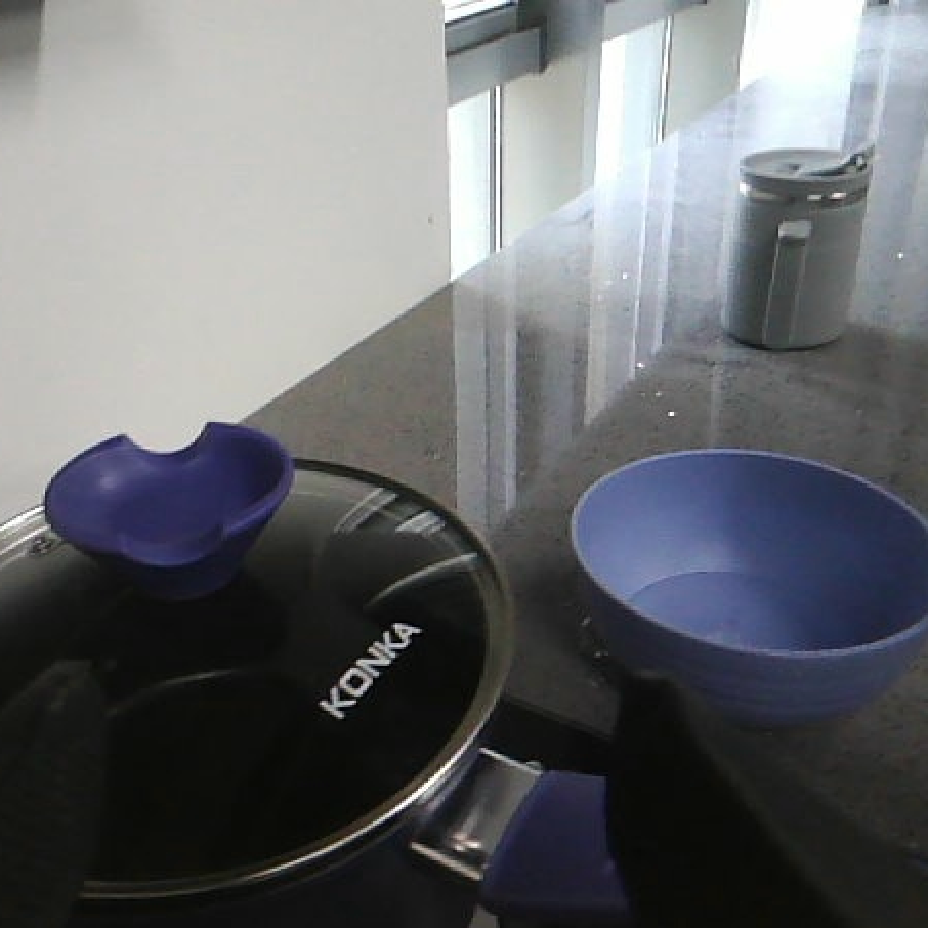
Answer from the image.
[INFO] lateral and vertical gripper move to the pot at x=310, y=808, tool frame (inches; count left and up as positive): [0.4, -2.8]
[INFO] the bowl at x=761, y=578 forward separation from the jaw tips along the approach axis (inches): 13.0
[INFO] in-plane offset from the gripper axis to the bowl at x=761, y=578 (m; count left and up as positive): [-0.193, -0.154]
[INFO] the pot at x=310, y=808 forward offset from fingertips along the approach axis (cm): 7.4
